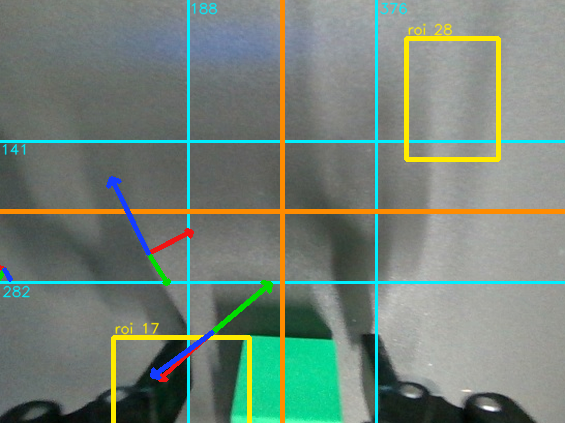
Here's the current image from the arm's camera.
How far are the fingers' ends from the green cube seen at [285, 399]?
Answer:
~4.4cm
